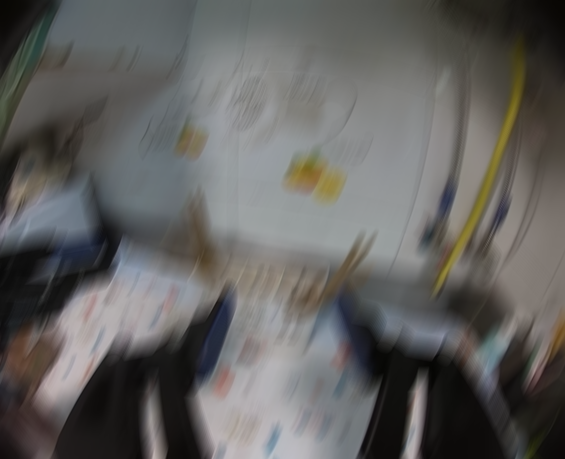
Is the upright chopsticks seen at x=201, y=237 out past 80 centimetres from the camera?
no
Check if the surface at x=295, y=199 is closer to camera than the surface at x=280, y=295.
no
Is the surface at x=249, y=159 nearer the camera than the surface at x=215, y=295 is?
no
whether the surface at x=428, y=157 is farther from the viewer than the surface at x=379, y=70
yes
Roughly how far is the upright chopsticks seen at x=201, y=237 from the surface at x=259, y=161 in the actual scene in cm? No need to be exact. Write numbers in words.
sixteen centimetres
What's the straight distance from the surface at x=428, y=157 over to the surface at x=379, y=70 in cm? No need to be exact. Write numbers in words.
seventeen centimetres
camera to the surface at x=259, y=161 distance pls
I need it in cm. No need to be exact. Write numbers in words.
thirty-six centimetres
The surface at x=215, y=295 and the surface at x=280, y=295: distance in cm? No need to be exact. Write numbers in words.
eleven centimetres
